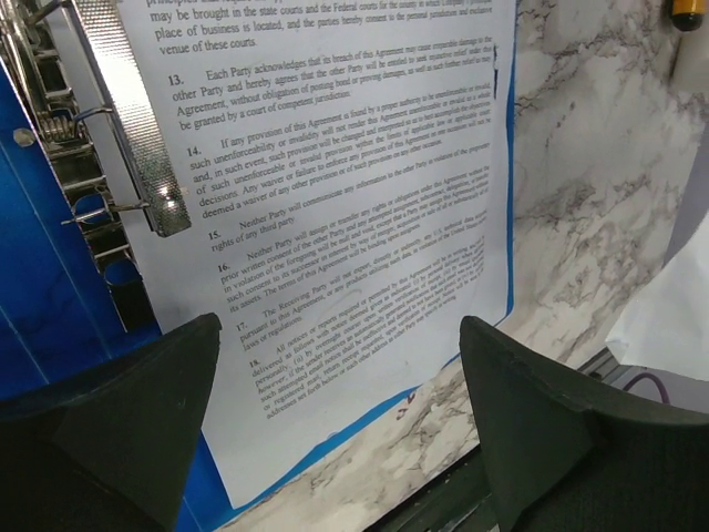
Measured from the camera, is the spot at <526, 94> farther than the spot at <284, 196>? Yes
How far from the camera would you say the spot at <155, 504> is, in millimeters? 102 mm
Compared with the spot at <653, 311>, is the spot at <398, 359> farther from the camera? Yes
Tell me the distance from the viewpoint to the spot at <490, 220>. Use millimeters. 260 mm
